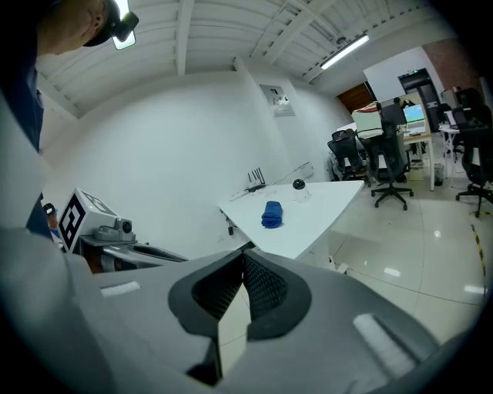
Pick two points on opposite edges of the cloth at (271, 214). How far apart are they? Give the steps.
True size ≈ 7.7 cm
Endpoints: (263, 214), (282, 214)
Size in pixels = 282 - 263 = 19 px
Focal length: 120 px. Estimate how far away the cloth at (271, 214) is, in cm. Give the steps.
Depth = focal length × true size / size in pixels = 120 × 7.7 / 19 = 48.6 cm
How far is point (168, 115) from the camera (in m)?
1.108
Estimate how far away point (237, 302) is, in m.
0.844
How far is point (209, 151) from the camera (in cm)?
132.2
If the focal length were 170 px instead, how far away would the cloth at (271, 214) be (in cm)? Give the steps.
Depth = focal length × true size / size in pixels = 170 × 7.7 / 19 = 68.9 cm
